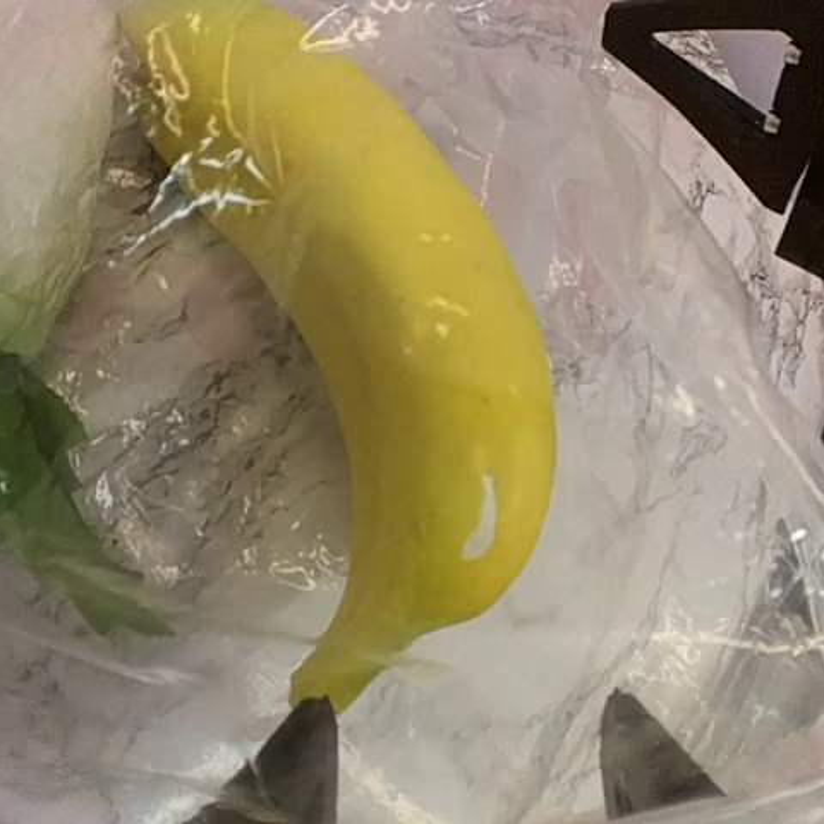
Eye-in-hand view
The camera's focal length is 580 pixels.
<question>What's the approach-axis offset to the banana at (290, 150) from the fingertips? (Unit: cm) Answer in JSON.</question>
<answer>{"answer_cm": 5.8}</answer>
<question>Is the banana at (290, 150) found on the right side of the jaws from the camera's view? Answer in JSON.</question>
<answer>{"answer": false}</answer>
